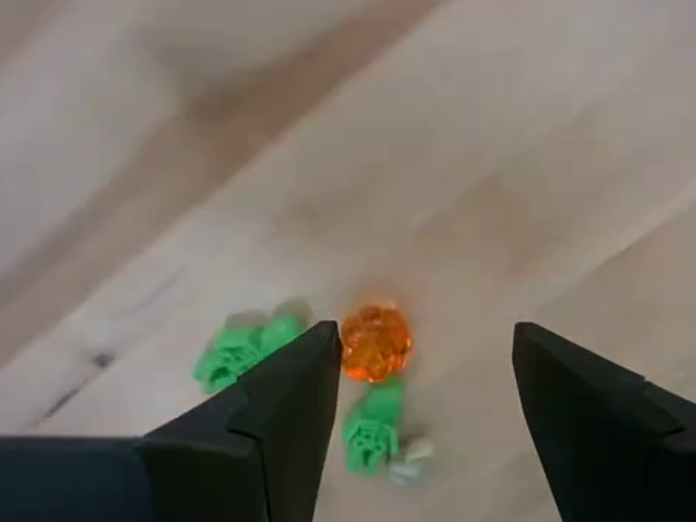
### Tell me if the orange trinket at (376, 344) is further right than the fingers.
No

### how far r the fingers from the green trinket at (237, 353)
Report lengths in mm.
66 millimeters

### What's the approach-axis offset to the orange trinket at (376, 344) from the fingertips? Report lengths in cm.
2.8 centimeters

